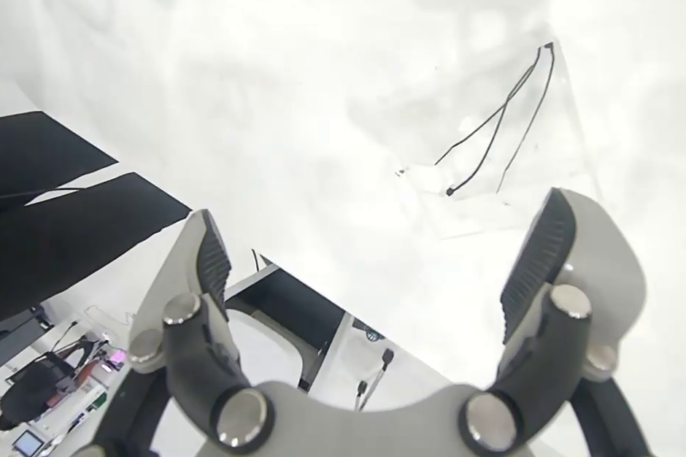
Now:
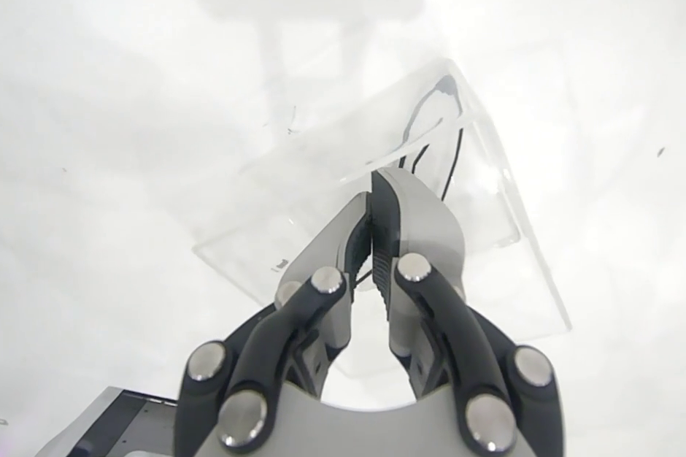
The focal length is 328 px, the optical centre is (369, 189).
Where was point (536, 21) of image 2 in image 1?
[615, 2]
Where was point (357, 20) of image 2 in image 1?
[494, 0]
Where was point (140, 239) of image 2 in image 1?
[323, 137]
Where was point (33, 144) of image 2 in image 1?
[292, 67]
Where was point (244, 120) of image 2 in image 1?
[410, 60]
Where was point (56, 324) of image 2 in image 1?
[253, 194]
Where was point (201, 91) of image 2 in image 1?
[391, 40]
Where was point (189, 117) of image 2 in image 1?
[379, 56]
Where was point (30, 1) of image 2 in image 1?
out of view
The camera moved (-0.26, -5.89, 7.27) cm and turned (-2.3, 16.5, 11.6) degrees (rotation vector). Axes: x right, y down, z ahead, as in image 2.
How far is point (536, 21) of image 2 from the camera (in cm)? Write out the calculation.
Match in image 1: (615, 2)
Lens distortion: small
Without the rotation = (615, 2) rotated by (2.3, -16.5, -11.6) degrees = (459, -21)
Shift in x = 459 - 536 = -77 px
Pixels from centre = 459 - 369 = 90 px
Depth = (focal length · move right - pixels from centre · move ahead) / shift = (328 · (-0.26) - 90 · 7.27) / (-77) = (-85.28 - 654.3) / (-77) = -739.58 / (-77) = 9.6 cm
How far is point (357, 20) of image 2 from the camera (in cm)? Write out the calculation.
Match in image 1: (494, 0)
Lens distortion: small
Without the rotation = (494, 0) rotated by (2.3, -16.5, -11.6) degrees = (356, -20)
Shift in y = -20 - 20 = -40 px
Pixels from centre = -20 - 189 = -209 px
Depth = (focal length · move down - pixels from centre · move ahead) / shift = (328 · (-5.89) - (-209) · 7.27) / (-40) = (-1931.92 - (-1519.43)) / (-40) = -412.49 / (-40) = 10.3 cm
